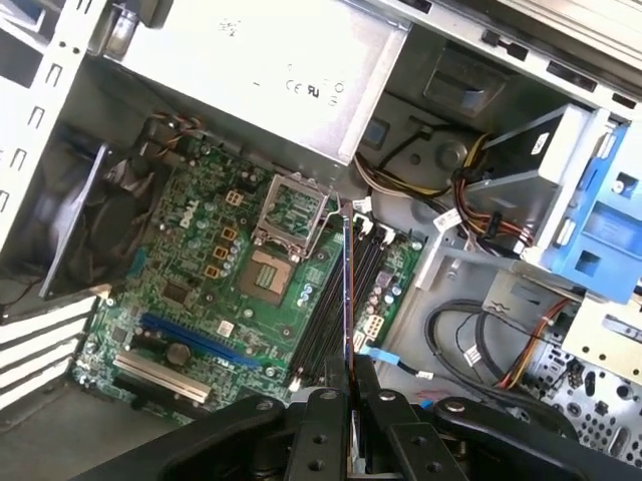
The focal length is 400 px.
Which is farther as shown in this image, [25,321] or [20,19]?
[20,19]

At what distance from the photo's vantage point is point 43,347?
0.30 m

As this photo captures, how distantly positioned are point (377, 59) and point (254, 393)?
291 mm

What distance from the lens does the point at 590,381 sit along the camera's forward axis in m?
0.31

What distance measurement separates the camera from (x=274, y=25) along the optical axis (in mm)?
203

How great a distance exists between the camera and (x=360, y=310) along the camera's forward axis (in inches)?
13.78

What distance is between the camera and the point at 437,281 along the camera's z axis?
36.8cm

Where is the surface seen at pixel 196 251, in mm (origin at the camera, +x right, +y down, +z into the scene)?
(-111, 6, 350)

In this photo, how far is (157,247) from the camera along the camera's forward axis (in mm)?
350

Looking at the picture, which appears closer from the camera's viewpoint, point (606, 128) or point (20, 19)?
point (606, 128)

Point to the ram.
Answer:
(348, 291)

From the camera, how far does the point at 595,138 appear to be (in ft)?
0.66

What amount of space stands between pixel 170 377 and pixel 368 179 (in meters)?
0.24

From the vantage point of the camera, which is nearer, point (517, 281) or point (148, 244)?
point (517, 281)

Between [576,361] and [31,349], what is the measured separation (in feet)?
1.41

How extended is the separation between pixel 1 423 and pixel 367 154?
350 mm

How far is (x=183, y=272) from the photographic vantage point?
13.85 inches

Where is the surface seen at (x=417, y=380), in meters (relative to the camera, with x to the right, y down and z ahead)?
(0.090, 0.126, 0.368)
